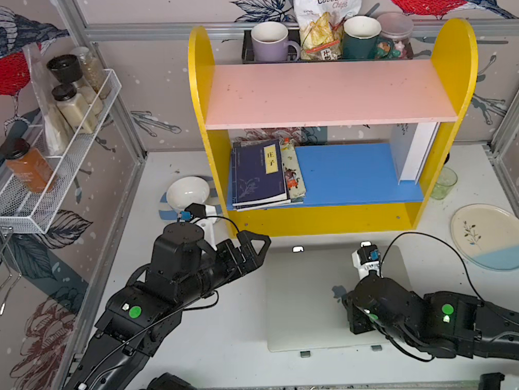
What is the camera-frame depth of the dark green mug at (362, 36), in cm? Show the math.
True span: about 10.7 cm
Opposite edges: (362, 13), (362, 59)
Apparent span = 59 - 13 = 46 px
Focal length: about 380 px
Distance from the camera = focal length * true span / apparent span = 380 * 10.7 / 46 = 88.4 cm
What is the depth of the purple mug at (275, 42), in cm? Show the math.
True span: about 10.1 cm
Opposite edges: (252, 42), (298, 42)
Apparent span = 298 - 252 = 46 px
Distance from the camera = focal length * true span / apparent span = 380 * 10.1 / 46 = 83.4 cm
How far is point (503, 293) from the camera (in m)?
0.914
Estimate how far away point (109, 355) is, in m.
0.448
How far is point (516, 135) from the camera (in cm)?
119.7
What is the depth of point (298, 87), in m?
0.792
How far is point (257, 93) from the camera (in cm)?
77.4
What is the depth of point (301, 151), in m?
1.016
